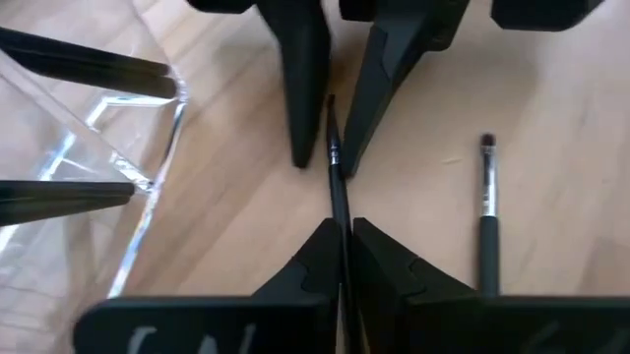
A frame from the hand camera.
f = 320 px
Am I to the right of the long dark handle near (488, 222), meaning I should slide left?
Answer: no
